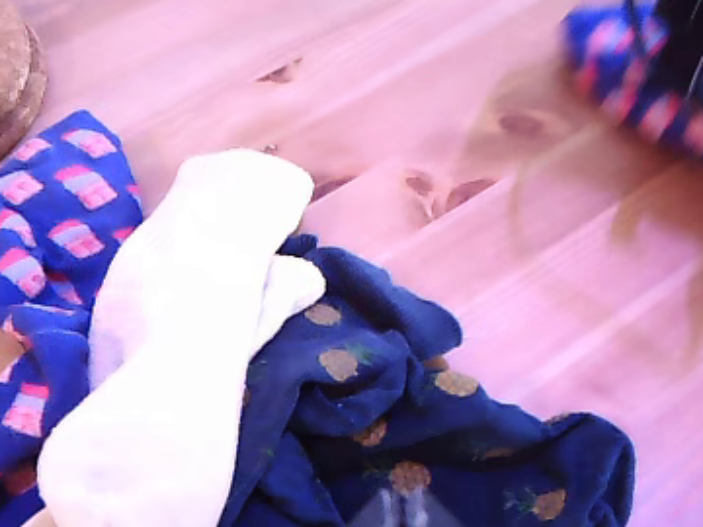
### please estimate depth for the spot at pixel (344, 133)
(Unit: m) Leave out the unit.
0.468

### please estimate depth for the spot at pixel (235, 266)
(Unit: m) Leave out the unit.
0.360

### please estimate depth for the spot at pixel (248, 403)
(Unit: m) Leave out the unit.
0.315

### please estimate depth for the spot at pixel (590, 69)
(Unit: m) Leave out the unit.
0.485

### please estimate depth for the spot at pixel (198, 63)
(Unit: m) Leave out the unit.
0.507

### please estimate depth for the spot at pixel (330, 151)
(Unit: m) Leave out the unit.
0.460

